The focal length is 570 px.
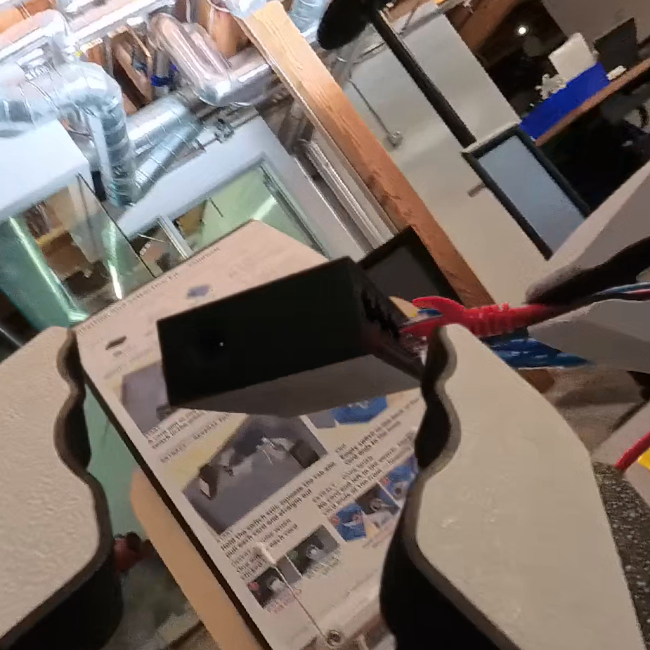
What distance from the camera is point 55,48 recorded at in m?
2.645

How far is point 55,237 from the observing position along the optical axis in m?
4.727

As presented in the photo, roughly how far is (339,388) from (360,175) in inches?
130.77

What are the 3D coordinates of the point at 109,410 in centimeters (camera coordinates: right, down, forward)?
(-21.5, 8.6, 53.0)

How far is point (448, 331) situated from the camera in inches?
4.87

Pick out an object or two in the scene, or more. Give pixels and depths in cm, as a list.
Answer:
- printed instruction sheet (267,512): 48.3 cm
- red plug (486,315): 16.4 cm
- black switch (282,344): 13.3 cm

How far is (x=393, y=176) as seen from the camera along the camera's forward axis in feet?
10.916

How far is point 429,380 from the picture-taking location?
11.8 centimetres

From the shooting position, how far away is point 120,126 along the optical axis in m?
3.013

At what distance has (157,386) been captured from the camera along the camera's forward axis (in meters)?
0.544

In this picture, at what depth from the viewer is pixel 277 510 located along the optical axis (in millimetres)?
485

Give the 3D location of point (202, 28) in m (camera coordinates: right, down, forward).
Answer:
(-0.821, -1.885, 3.702)
